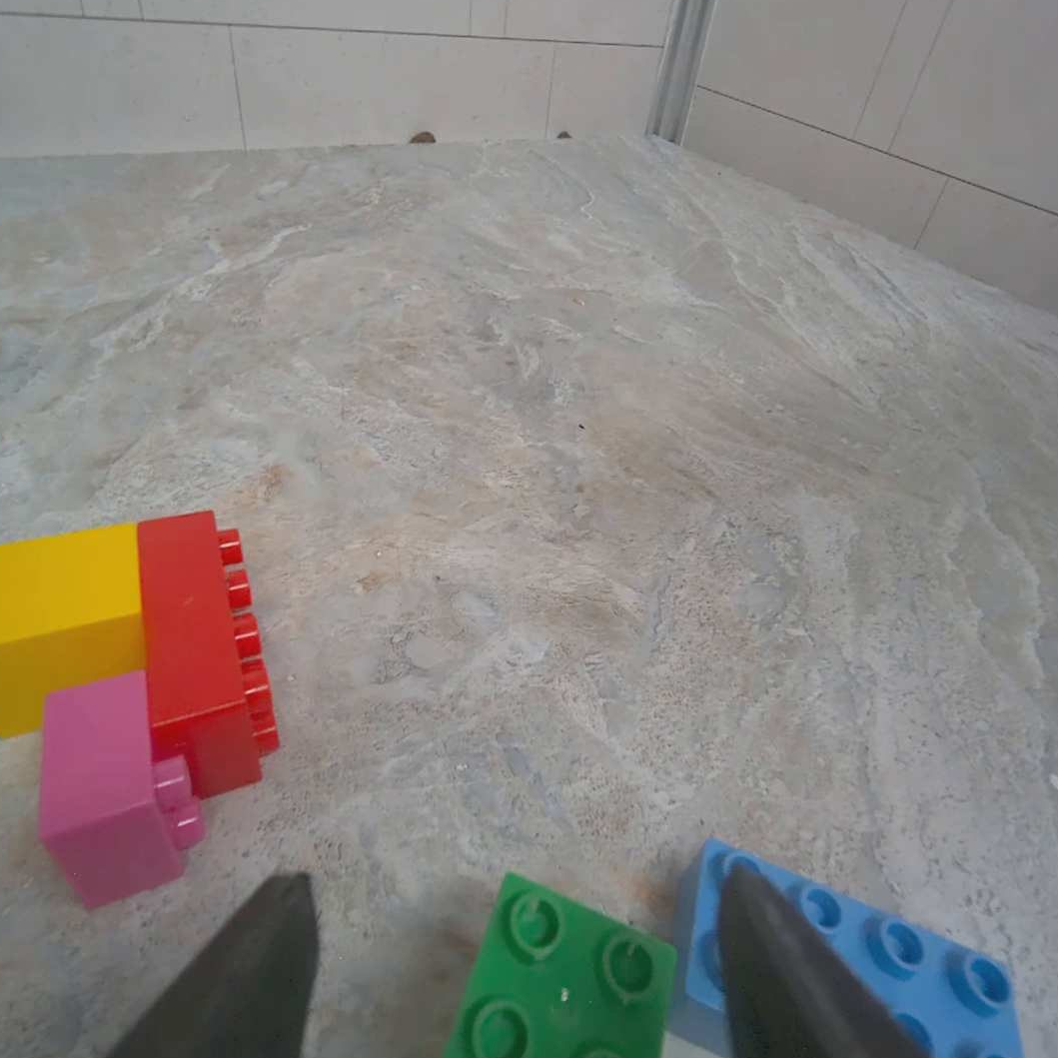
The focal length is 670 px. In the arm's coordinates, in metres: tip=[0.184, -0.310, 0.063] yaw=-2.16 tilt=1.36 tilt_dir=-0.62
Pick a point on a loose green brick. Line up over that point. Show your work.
Loose green brick: at (557, 996)
Spot straight below the gripper: (500, 965)
Error right in the image ≈ 0.009 m
Error up in the image ≈ -0.003 m
Image right, in the arm's axes = (cos(yaw), sin(yaw)) = (cos(-2.16), sin(-2.16)) = (-0.556, -0.831)
Image up, in the arm's axes = (-sin(yaw), cos(yaw)) = (0.831, -0.556)
Move = error right · image right + error up · image up = 0.009 · (-0.556, -0.831) + (-0.003) · (0.831, -0.556) = (-0.007, -0.006) m
Target = tip + move = (0.184, -0.310) + (-0.007, -0.006) = (0.177, -0.316) m
Distance to move = √((-0.007)² + (-0.006)²) = 0.009 m
Lined up before the move (within 0.02 m)? 0.009 < 0.02, so yes
